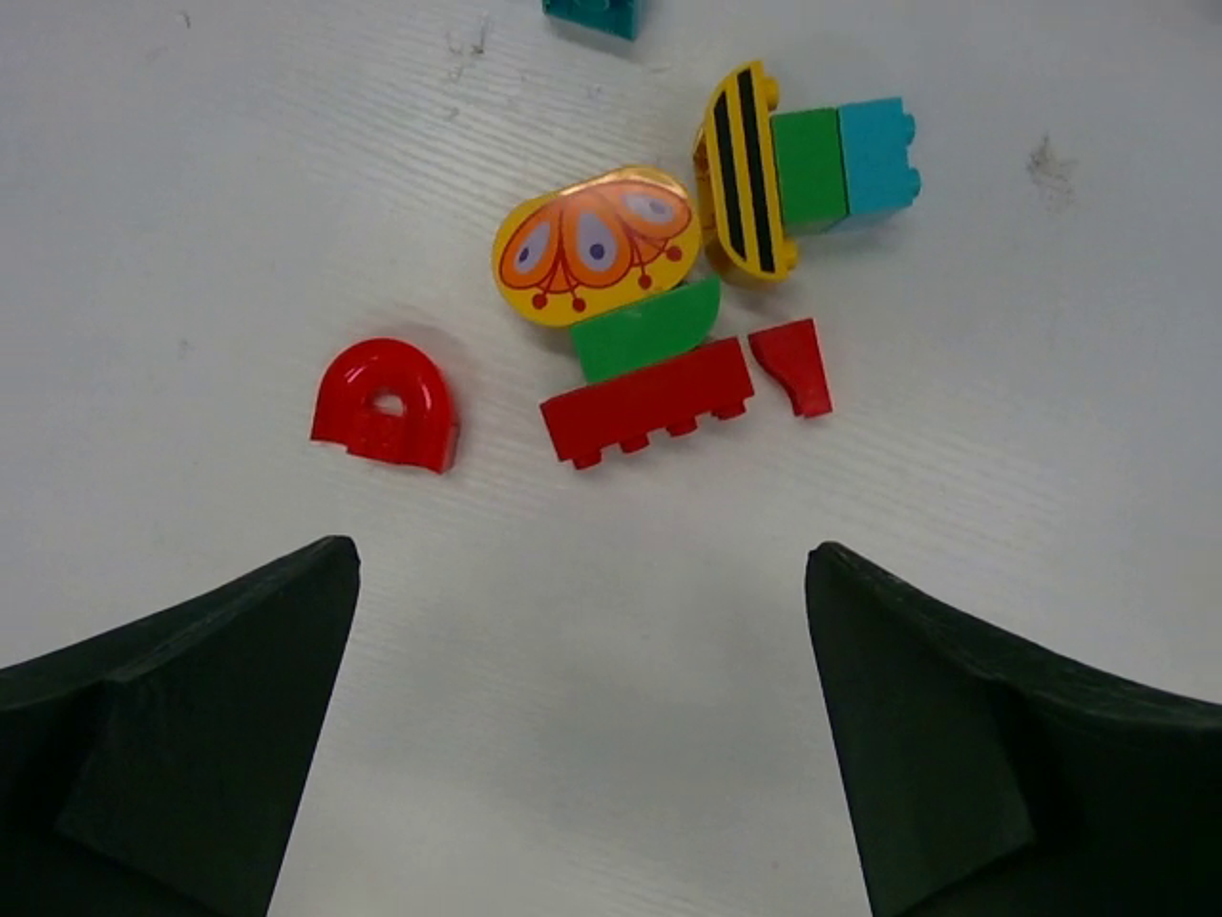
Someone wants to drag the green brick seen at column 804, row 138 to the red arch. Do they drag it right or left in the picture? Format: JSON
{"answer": "left"}
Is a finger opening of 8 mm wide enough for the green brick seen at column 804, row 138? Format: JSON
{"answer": false}
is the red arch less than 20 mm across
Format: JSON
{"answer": false}
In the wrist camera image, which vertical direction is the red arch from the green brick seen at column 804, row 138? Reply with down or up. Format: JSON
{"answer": "down"}
